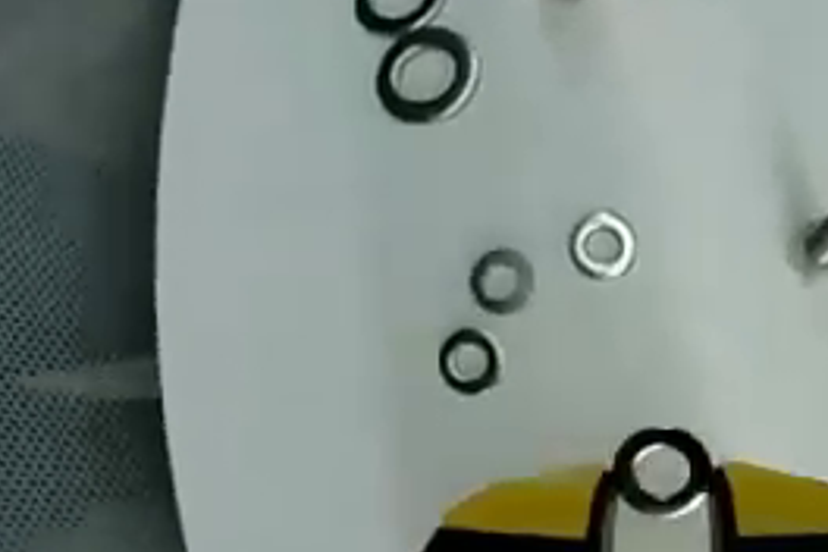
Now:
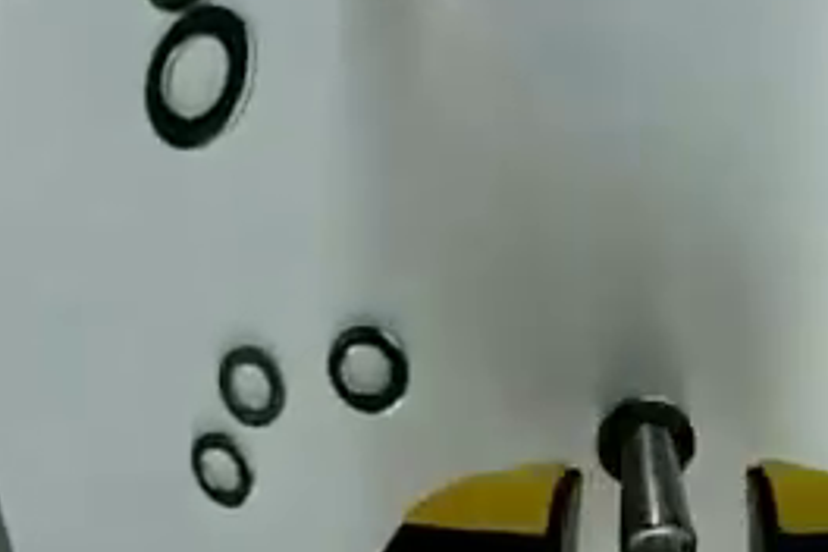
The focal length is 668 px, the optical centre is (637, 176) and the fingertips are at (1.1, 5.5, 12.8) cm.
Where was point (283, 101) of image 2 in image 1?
[502, 88]
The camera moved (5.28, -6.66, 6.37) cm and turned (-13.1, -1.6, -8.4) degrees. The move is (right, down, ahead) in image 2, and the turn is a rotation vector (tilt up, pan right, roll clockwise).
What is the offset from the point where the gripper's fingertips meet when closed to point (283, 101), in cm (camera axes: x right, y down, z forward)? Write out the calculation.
Match in image 1: (502, 88)
Lens distortion: too large to triangulate
Estimated depth ~ 13.7 cm
Right of the camera ~ -8.1 cm
Down from the camera ~ -1.7 cm
Offset = (right, down, depth) - fingertips = (-8.1, -1.7, 13.7) - (1.1, 5.5, 12.8) = (-9.2, -7.2, 0.9) cm
Between the fingers? no
